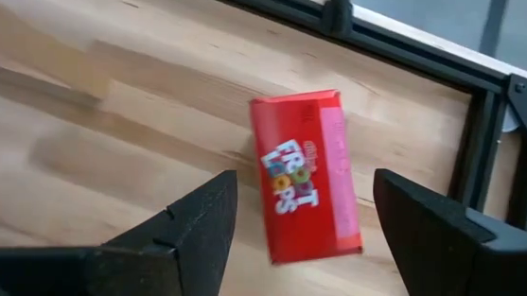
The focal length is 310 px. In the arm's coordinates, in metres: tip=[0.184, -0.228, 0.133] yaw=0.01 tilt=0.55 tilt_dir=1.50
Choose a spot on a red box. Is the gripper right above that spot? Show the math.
Red box: at (305, 176)
Where the gripper would land: (302, 181)
Offset right in the picture: about 0.002 m
Offset up in the picture: about 0.002 m
Picture right, in the arm's axes = (cos(yaw), sin(yaw)) = (cos(0.01), sin(0.01)) = (1.000, 0.010)
Picture up, in the arm's axes = (-sin(yaw), cos(yaw)) = (-0.010, 1.000)
Move = offset right * picture right + offset up * picture up = 0.002 * (1.000, 0.010) + 0.002 * (-0.010, 1.000) = (0.002, 0.002) m
New position = tip + move = (0.184, -0.228) + (0.002, 0.002) = (0.186, -0.226) m
Length of the move = sqrt(0.002^2 + 0.002^2) = 0.003 m
Lined up (within 0.02 m)? 0.003 < 0.02, so yes
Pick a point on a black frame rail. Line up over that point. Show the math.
Black frame rail: at (416, 53)
Where the gripper would land: (302, 181)
Offset right in the picture: about 0.117 m
Offset up in the picture: about 0.114 m
Picture right, in the arm's axes = (cos(yaw), sin(yaw)) = (cos(0.01), sin(0.01)) = (1.000, 0.010)
Picture up, in the arm's axes = (-sin(yaw), cos(yaw)) = (-0.010, 1.000)
Move = offset right * picture right + offset up * picture up = 0.117 * (1.000, 0.010) + 0.114 * (-0.010, 1.000) = (0.116, 0.115) m
New position = tip + move = (0.184, -0.228) + (0.116, 0.115) = (0.300, -0.113) m
Length of the move = sqrt(0.116^2 + 0.115^2) = 0.163 m
Already lined up (within 0.02 m)? 0.163 >= 0.02, so no
